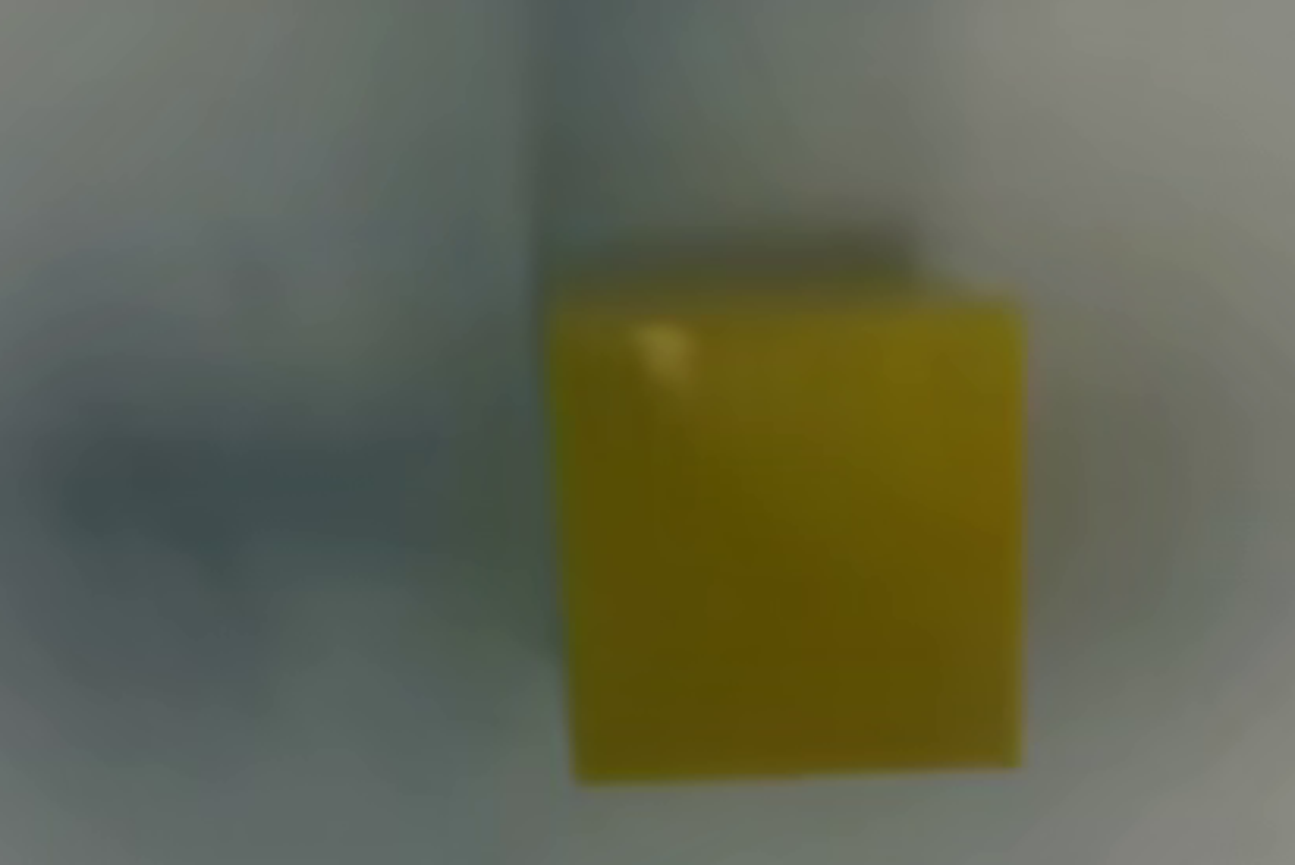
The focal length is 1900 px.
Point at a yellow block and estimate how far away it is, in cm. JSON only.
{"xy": [793, 457], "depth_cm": 16.8}
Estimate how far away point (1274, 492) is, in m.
0.22
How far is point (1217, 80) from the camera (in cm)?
20.6
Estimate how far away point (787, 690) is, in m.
0.17
